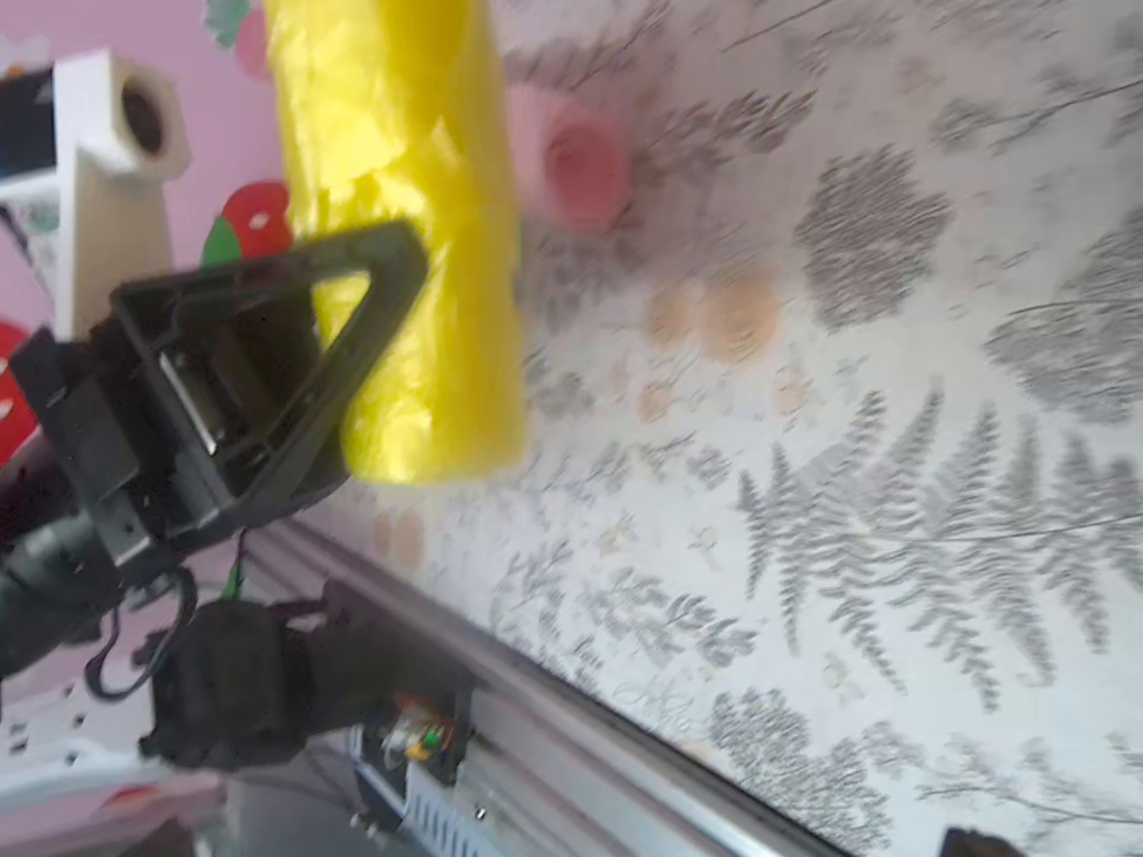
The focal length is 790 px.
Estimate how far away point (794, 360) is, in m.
0.31
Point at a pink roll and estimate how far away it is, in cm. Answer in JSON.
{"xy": [573, 165], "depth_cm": 36.6}
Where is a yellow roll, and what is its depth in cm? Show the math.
Pixel: (399, 182)
Edges: (290, 206), (515, 175)
Apparent size = sqrt((515 - 290)^2 + (206 - 175)^2) = 227 px
Real size ≈ 6.0 cm
Distance from the camera = focal length * real size / apparent size = 790 * 6.0 / 227 = 20.9 cm
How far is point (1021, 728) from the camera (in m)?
0.25
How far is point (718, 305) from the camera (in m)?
0.34
